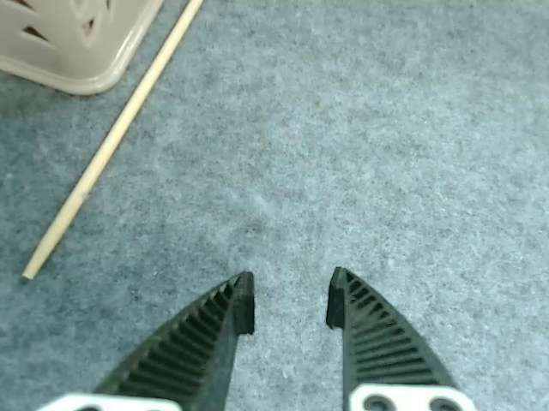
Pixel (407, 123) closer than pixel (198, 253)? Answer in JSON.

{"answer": false}

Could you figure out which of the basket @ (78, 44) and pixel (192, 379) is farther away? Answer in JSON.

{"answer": "basket @ (78, 44)"}

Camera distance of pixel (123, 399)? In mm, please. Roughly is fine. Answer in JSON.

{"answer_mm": 75}

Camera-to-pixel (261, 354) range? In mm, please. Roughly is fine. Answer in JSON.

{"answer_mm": 156}

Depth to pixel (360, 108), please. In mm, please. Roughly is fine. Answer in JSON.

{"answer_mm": 210}

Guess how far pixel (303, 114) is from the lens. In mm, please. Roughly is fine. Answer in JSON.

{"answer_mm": 201}

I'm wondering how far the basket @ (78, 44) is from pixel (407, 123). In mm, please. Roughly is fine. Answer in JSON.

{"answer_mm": 163}

